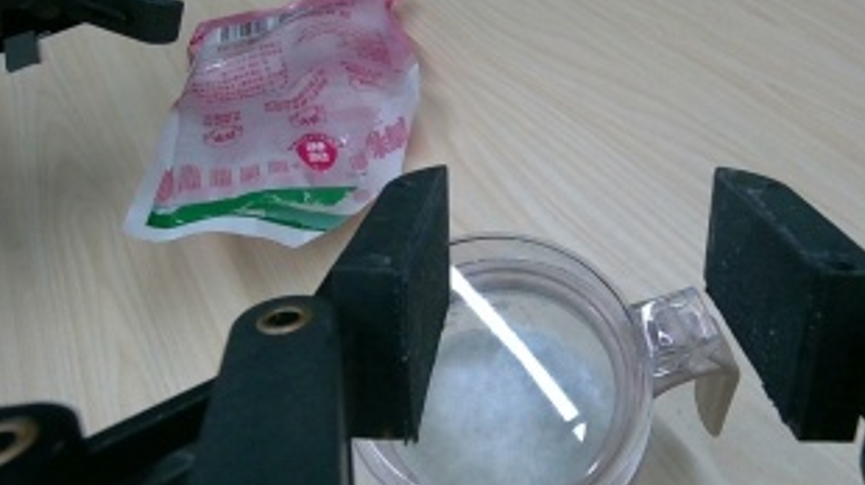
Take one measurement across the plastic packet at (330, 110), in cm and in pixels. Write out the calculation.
Physical size ~ 12.5 cm
Edge pixels: (178, 102), (412, 115)
Size in pixels = sqrt((412 - 178)**2 + (115 - 102)**2) = 234 px
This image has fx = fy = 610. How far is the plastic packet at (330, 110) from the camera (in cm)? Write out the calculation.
Distance from the camera = focal length * physical size / size in pixels = 610 * 12.5 / 234 = 32.6 cm
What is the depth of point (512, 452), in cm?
16.8
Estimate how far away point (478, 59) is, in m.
0.399
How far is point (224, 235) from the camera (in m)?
0.313
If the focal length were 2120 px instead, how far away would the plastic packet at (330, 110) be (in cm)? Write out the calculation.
Distance from the camera = focal length * physical size / size in pixels = 2120 * 12.5 / 234 = 113.2 cm
